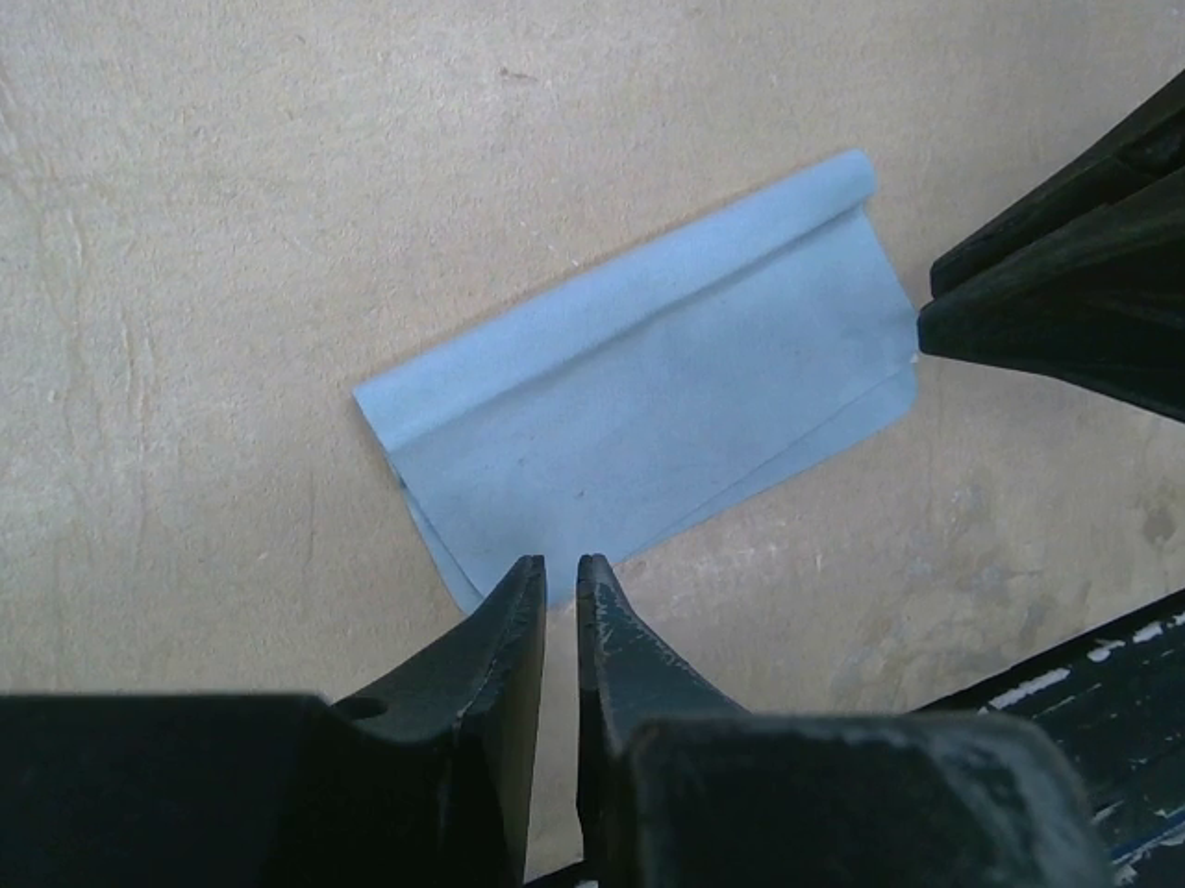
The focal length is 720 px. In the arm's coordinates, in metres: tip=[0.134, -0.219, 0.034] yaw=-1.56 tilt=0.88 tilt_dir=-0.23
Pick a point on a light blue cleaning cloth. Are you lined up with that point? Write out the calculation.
Light blue cleaning cloth: at (706, 365)
Where the gripper would land if it went straight down: (540, 558)
Offset right in the image ≈ 0.041 m
Offset up in the image ≈ 0.047 m
Image right, in the arm's axes = (cos(yaw), sin(yaw)) = (cos(-1.56), sin(-1.56)) = (0.011, -1.000)
Image up, in the arm's axes = (-sin(yaw), cos(yaw)) = (1.000, 0.011)
Move = offset right * image right + offset up * image up = 0.041 * (0.011, -1.000) + 0.047 * (1.000, 0.011) = (0.047, -0.040) m
Target = tip + move = (0.134, -0.219) + (0.047, -0.040) = (0.181, -0.259) m
Length of the move = sqrt(0.047^2 + (-0.040)^2) = 0.062 m
Lined up (within 0.02 m)? 0.062 >= 0.02, so no
